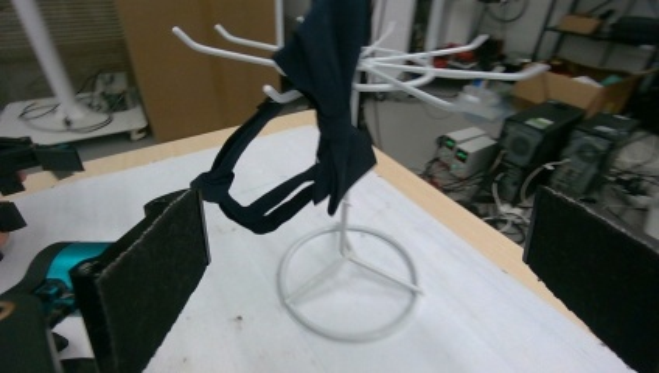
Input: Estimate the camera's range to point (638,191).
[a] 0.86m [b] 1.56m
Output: [b] 1.56m
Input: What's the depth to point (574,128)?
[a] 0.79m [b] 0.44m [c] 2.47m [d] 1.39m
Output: [d] 1.39m
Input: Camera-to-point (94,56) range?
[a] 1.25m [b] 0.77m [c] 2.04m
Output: [c] 2.04m
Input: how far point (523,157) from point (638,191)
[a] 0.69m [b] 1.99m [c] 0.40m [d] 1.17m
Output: [a] 0.69m
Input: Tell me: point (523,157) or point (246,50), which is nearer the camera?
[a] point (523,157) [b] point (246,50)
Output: [a] point (523,157)
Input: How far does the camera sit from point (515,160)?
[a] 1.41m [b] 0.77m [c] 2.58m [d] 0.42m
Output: [a] 1.41m
